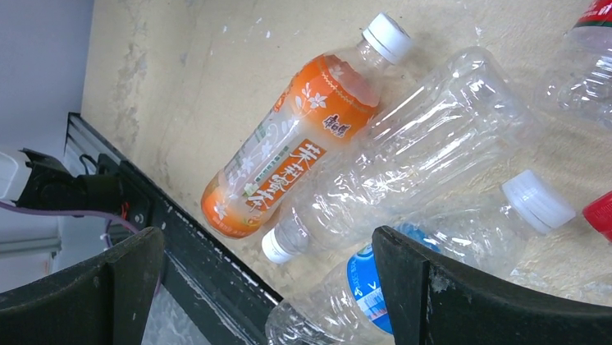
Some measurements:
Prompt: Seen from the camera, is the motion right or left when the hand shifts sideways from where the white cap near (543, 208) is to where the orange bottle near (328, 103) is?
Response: Left.

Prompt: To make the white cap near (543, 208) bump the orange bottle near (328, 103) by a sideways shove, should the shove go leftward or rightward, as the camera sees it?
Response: Leftward.

